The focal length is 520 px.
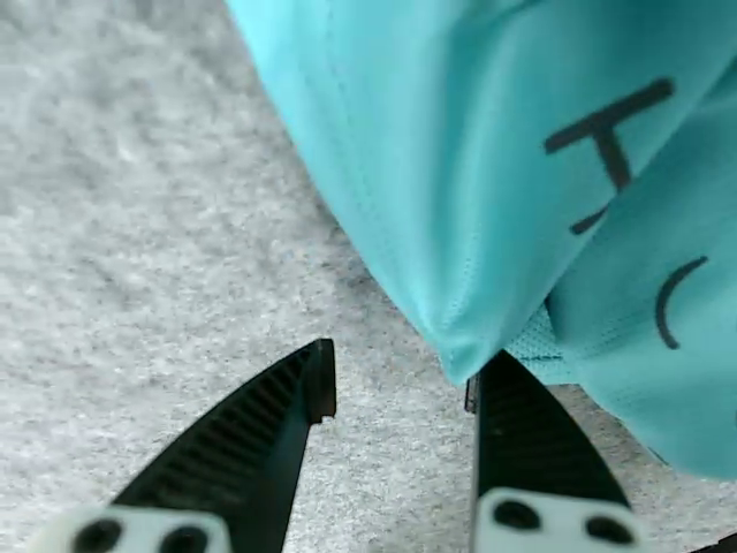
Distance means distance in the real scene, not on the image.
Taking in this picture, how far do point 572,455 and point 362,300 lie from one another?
6.1cm

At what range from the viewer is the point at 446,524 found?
0.735ft

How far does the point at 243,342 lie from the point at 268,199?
0.046 meters

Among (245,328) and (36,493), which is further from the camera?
(36,493)

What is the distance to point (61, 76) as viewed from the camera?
9.4cm

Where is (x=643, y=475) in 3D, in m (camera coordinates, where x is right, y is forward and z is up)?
(0.110, 0.202, -0.078)

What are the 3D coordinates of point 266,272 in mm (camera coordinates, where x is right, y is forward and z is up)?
(-22, 125, 0)

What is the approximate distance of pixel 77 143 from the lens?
0.102 meters

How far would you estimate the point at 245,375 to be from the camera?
0.492 ft

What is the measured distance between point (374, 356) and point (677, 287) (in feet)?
0.247

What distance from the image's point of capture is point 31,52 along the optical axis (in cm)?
9.1

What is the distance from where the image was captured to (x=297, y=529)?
22.1 centimetres

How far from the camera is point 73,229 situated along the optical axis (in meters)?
0.115

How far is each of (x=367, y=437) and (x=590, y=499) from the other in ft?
0.340

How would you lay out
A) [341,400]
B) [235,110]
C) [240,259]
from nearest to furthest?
[235,110] → [240,259] → [341,400]

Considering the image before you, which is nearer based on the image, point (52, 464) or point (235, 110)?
point (235, 110)

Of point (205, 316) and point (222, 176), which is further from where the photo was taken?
point (205, 316)

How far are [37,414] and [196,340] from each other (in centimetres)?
6.0

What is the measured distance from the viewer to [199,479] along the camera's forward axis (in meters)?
0.085

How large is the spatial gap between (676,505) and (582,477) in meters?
0.183

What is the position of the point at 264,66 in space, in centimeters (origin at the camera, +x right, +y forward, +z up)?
(-1.6, 9.0, 3.5)

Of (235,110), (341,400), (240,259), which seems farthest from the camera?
(341,400)

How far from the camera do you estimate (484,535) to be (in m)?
0.071
